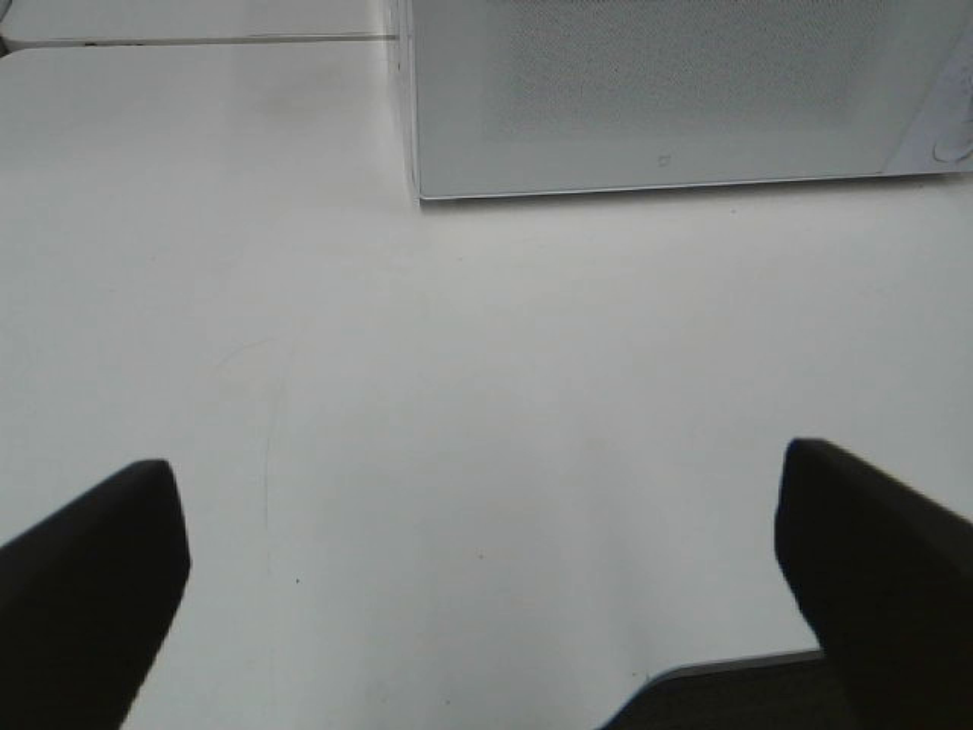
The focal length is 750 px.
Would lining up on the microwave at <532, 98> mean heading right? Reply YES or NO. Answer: YES
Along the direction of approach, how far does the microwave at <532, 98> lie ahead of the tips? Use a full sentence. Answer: The approach-axis offset between the TCP and the microwave at <532, 98> is 0.409 m.
